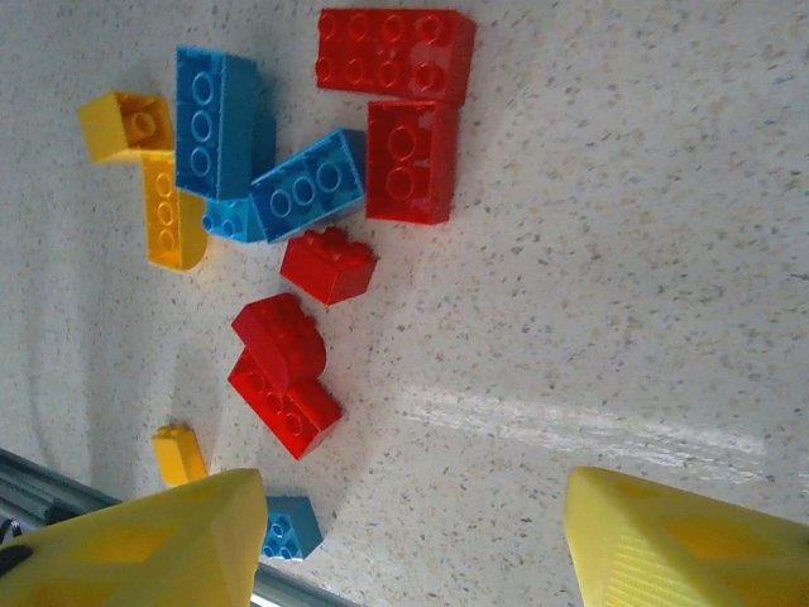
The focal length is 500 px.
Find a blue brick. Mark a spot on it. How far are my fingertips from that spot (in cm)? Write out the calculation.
Where the fingertips would meet: pixel (413, 492), depth ≈ 9.3 cm
Blue brick: pixel (312, 189), depth ≈ 22.5 cm
Forward = object depth - fingertip depth = 22.5 - 9.3 = 13.2 cm
Right of the fingertips ≈ -4.4 cm
Down from the fingertips ≈ -8.9 cm
Total distance = √(forward² + right² + down²) = √(13.2² + (-4.4)² + (-8.9)²) = 16.5 cm
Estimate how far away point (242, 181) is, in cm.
23.5
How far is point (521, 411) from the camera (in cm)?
22.5
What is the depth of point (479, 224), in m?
0.21
